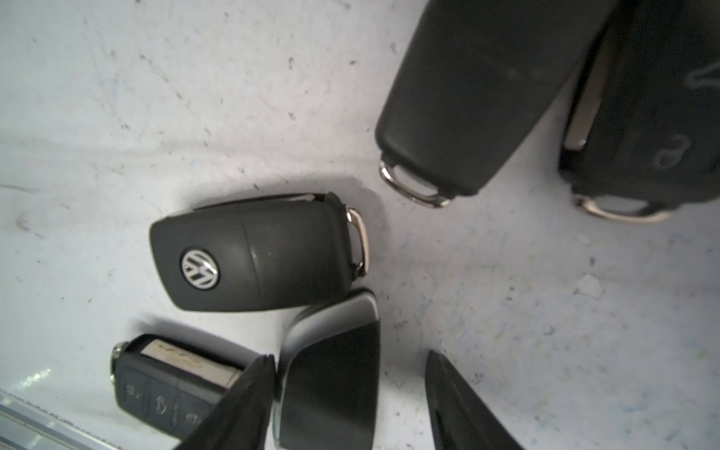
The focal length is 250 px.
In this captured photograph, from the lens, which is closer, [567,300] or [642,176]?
[642,176]

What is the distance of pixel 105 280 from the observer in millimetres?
104

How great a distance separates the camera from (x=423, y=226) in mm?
81

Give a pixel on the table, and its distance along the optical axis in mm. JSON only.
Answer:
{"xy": [506, 312], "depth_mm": 85}

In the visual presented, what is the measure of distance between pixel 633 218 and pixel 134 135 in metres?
0.154

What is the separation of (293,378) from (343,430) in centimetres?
2.4

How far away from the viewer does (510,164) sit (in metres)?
0.072

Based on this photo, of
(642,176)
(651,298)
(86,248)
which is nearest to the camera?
(642,176)

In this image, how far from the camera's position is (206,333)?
4.13 inches

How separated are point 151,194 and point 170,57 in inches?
1.71

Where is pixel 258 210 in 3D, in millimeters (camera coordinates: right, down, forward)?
(-27, -4, 73)

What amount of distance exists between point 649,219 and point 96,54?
0.555ft

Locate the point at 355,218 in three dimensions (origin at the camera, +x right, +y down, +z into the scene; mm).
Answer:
(1, -2, 79)

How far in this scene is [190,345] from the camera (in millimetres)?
108

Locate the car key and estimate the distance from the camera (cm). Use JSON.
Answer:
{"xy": [331, 374], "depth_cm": 8.3}

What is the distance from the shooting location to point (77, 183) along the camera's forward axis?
94 mm

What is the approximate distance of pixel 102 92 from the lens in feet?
0.273

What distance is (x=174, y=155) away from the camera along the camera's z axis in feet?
0.281

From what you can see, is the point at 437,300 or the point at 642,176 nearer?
the point at 642,176
